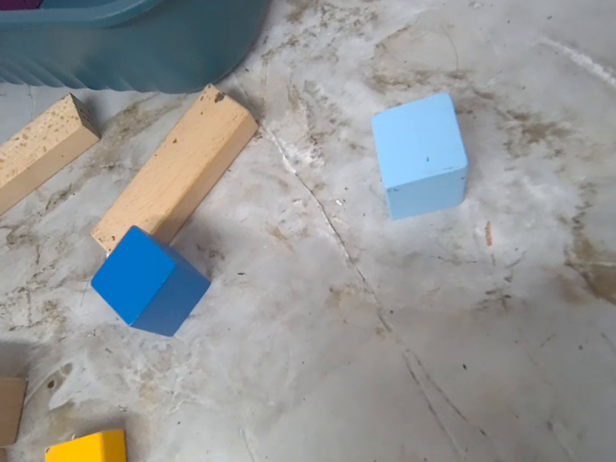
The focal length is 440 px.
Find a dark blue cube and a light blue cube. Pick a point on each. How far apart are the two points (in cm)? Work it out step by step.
Dark blue cube: at (151, 286), depth: about 17.1 cm
Light blue cube: at (423, 164), depth: about 15.3 cm
Gap across the image: about 10.9 cm
Depth gap = 17.1 - 15.3 = 1.8 cm
Total distance = sqrt(gap across the image^2 + depth gap^2) = sqrt(10.9^2 + 1.8^2) = 11.0 cm
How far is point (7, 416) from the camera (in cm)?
20.2
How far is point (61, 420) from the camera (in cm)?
20.2
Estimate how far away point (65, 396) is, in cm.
20.4
